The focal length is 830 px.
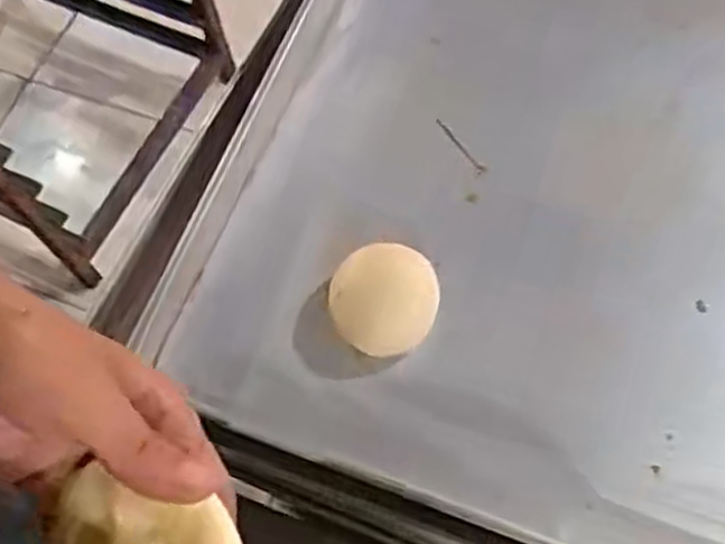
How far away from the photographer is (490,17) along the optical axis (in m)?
0.509

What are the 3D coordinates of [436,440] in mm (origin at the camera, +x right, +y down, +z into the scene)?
(37, 85, 414)

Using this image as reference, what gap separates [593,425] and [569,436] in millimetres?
14

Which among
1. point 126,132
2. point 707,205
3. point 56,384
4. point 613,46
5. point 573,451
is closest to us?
point 56,384

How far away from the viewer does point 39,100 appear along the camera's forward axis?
174.2 cm

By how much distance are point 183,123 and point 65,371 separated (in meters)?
1.379

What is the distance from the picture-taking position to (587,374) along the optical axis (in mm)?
424

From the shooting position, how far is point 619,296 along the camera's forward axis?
0.440 meters

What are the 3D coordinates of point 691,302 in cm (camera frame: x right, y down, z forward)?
(17.5, 1.6, 43.6)

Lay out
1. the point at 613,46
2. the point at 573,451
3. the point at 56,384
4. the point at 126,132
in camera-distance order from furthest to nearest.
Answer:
the point at 126,132 > the point at 613,46 > the point at 573,451 > the point at 56,384

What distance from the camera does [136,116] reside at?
1.674m

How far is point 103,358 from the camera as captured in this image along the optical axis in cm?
31.3

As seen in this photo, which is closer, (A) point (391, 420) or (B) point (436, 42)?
(A) point (391, 420)

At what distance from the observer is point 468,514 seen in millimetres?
375

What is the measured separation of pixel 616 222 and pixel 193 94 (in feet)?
4.178

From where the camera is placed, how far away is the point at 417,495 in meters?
0.380

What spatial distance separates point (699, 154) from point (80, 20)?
1478 millimetres

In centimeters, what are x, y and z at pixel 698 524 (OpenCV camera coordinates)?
(16.2, 12.2, 39.3)

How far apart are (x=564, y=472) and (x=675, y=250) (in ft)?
0.448

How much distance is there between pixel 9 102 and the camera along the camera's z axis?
177.4cm

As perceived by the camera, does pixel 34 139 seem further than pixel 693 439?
Yes

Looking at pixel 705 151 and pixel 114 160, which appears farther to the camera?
pixel 114 160
